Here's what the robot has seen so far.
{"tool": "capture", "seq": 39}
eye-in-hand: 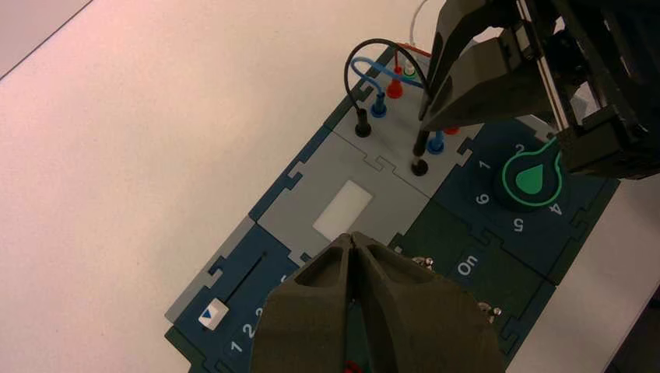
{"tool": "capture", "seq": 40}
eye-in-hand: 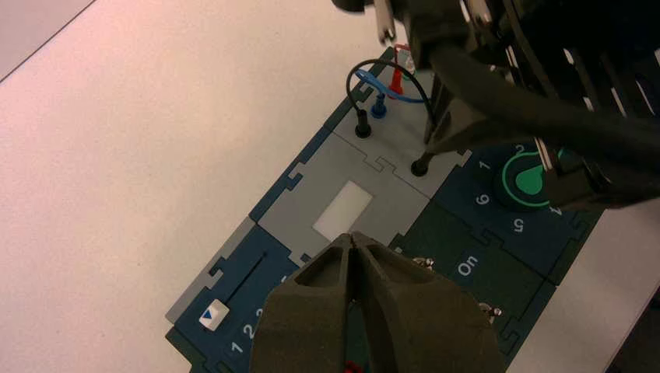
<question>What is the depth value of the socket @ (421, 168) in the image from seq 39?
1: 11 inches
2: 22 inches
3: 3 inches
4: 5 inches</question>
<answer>1</answer>
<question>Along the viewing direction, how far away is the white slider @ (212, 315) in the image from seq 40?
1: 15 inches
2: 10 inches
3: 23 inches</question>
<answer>2</answer>
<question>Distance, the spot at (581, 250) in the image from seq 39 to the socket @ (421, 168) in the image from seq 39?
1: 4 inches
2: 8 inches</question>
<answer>2</answer>
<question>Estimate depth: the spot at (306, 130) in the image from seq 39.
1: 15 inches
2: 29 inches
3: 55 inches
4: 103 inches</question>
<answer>1</answer>
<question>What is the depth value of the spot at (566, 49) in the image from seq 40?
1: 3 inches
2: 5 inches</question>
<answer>2</answer>
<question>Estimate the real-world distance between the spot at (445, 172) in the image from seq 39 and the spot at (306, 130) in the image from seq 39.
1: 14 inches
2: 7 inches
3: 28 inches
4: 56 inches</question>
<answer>2</answer>
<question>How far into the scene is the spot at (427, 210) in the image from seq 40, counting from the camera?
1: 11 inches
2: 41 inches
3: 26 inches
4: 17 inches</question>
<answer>1</answer>
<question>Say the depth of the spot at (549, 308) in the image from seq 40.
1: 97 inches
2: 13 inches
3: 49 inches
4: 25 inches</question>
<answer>2</answer>
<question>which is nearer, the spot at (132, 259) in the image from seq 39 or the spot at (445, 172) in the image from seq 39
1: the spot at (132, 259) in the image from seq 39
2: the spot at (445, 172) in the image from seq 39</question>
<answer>2</answer>
